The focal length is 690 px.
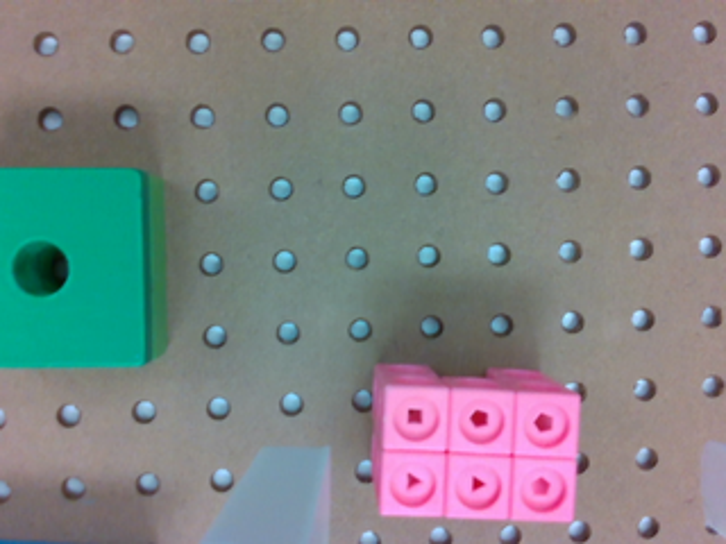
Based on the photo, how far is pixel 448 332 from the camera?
0.816 ft

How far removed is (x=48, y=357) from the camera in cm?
21.1

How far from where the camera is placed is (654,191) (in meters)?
0.251

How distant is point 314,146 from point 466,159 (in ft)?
0.177

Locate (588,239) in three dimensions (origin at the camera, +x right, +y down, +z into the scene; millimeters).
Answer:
(80, -11, 250)

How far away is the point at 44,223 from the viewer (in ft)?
0.688

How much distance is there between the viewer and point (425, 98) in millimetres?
245

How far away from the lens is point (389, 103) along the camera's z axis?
0.244 m

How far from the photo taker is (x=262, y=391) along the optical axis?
0.246 metres

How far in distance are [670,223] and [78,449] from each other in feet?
0.734

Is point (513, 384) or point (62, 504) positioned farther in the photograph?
point (62, 504)

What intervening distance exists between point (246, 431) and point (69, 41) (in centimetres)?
14.7

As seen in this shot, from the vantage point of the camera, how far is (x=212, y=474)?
0.247 m

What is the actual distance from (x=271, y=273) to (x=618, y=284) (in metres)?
0.124

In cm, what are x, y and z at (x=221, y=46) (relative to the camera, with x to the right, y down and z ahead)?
(-4.9, -7.7, 24.0)

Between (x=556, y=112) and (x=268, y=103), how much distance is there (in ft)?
0.334

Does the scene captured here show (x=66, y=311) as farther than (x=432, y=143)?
No

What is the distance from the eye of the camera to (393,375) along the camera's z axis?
227 mm

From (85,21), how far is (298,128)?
8.0 cm

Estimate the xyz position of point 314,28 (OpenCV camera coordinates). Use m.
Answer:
(-0.017, -0.084, 0.242)
